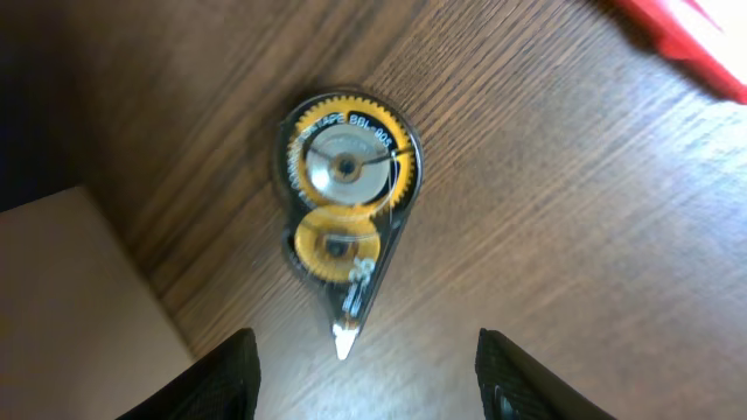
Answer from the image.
Looking at the image, is the red box cutter situated on the gripper's left or right?
(a) left
(b) right
b
how far ahead of the gripper tips is the red box cutter along its axis
(a) 5.1 in
(b) 2.7 in
(c) 1.4 in
c
From the wrist camera's point of view, how high or low is the red box cutter relative to the gripper's aim?
(a) down by 2.9 in
(b) up by 2.9 in
b
